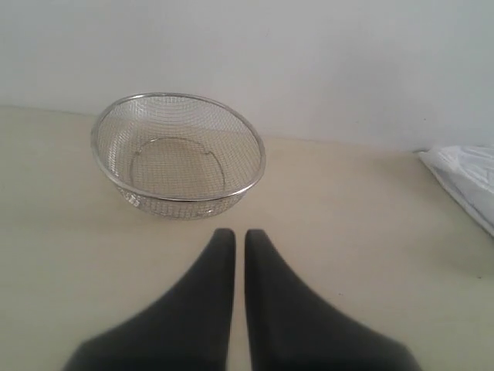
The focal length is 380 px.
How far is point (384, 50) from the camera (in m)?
0.614
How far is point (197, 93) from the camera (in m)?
0.658
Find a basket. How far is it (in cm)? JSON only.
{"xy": [182, 156], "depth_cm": 57.9}
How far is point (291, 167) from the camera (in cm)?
60.3
